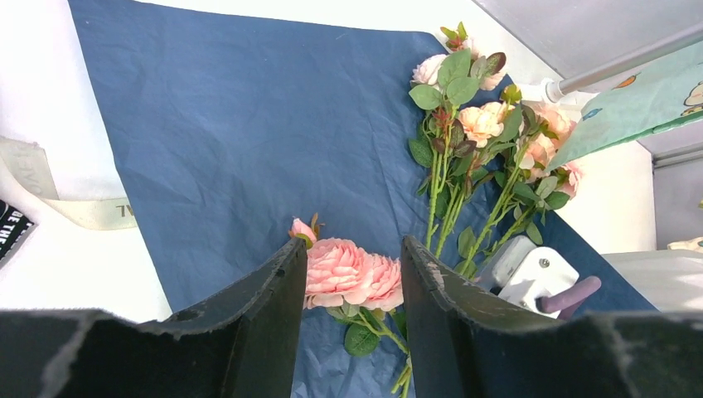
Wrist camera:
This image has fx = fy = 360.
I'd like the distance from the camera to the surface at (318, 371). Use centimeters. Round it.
33 centimeters.
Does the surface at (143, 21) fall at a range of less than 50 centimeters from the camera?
Yes.
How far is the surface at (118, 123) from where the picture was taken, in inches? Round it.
11 inches.
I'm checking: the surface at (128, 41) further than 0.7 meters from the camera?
No.
